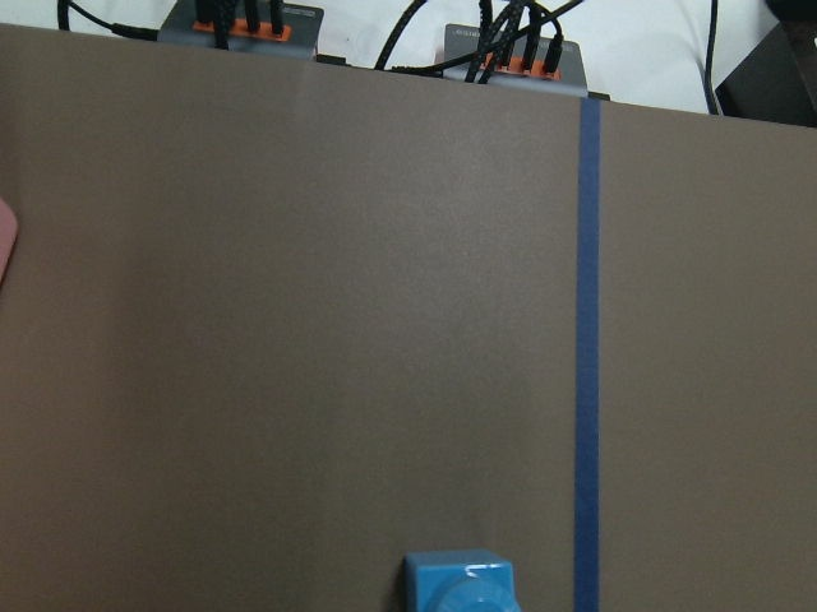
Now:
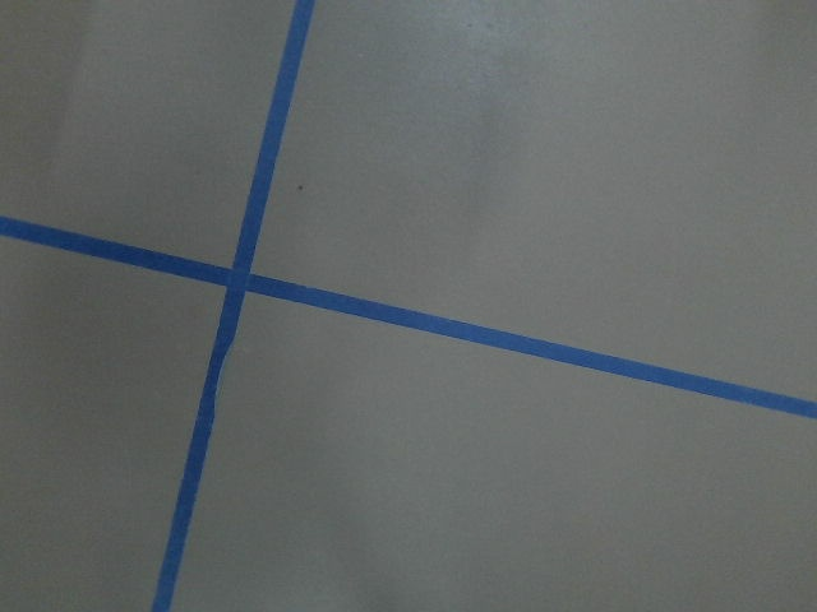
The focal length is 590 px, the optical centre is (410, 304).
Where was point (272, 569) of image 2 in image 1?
out of view
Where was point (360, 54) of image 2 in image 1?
out of view
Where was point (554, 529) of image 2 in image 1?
out of view
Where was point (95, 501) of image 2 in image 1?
out of view
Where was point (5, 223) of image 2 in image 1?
out of view
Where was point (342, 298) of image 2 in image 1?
out of view
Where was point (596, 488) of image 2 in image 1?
out of view
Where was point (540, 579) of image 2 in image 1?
out of view
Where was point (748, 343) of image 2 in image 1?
out of view
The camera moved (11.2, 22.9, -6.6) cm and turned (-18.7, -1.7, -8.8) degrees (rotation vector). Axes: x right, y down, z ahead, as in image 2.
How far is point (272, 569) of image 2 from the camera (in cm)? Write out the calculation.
Match in image 1: out of view, so can't triangulate
Estimated depth ≈ 33.1 cm
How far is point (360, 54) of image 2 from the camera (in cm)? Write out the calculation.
Match in image 1: out of view, so can't triangulate
Estimated depth ≈ 31.9 cm
